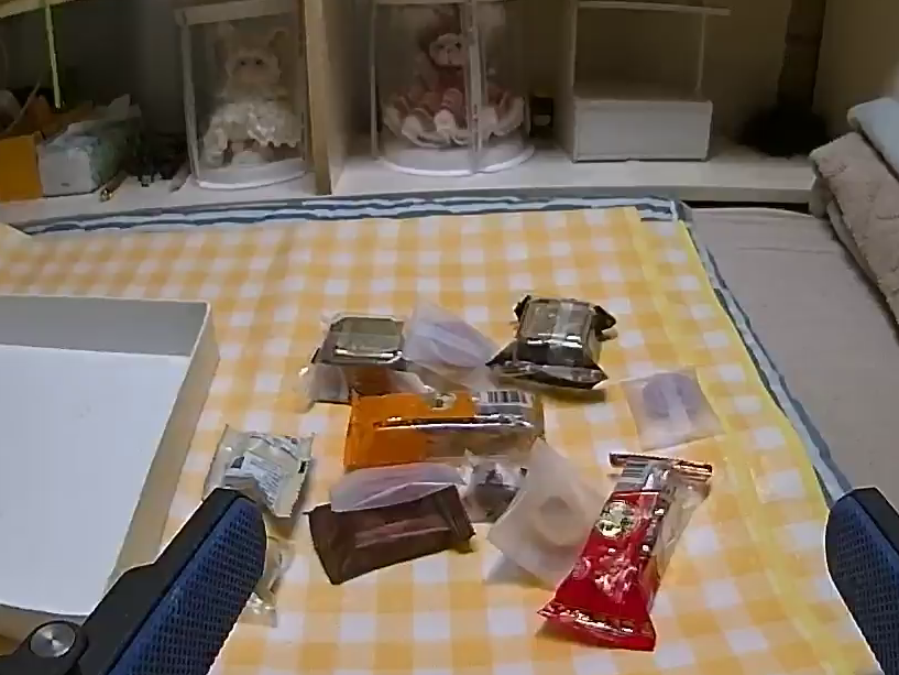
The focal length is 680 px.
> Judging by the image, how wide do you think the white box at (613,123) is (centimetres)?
8.3 cm
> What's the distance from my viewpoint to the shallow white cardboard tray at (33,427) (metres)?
0.382 m
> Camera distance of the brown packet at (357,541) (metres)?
0.350 m
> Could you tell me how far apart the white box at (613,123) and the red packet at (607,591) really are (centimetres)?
57.9 cm
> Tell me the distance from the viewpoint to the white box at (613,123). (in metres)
0.774 m
